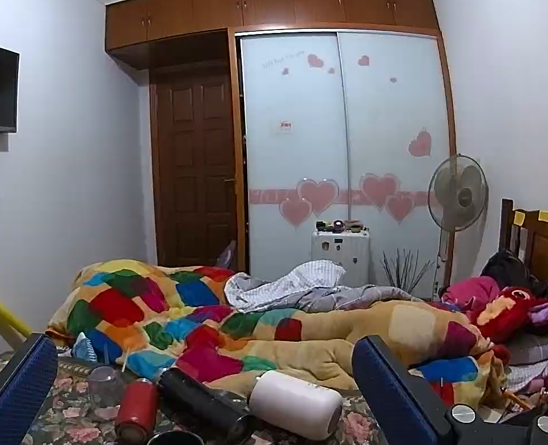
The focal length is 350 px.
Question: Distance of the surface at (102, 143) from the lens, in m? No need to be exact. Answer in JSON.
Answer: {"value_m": 2.4}

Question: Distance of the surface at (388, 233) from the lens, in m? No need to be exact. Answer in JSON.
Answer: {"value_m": 2.3}

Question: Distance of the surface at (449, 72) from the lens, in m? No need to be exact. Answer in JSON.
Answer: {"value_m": 2.2}

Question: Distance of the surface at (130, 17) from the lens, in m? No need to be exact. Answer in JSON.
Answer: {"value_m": 2.3}

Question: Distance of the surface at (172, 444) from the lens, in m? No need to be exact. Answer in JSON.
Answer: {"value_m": 0.4}

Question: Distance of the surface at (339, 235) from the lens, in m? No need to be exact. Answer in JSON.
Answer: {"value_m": 2.1}

